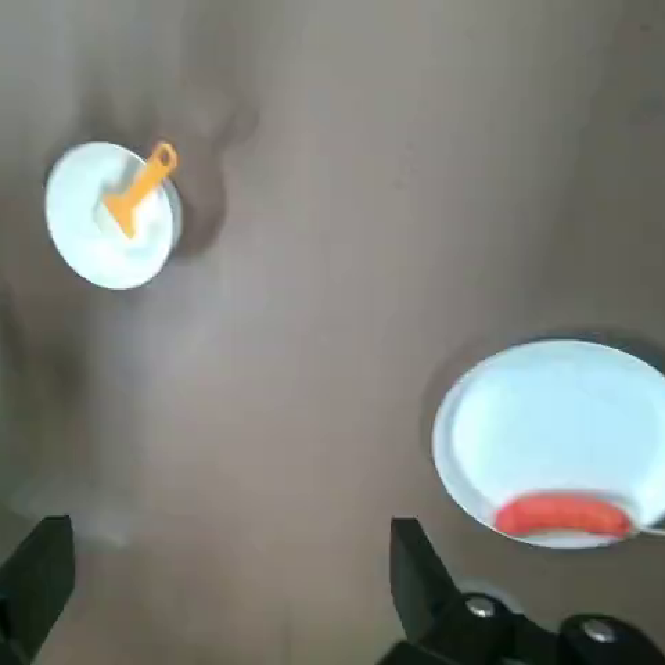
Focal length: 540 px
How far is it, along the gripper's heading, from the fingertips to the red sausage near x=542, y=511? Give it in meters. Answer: 0.26 m
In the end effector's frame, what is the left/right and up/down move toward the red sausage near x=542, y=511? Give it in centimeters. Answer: right by 23 cm; down by 12 cm
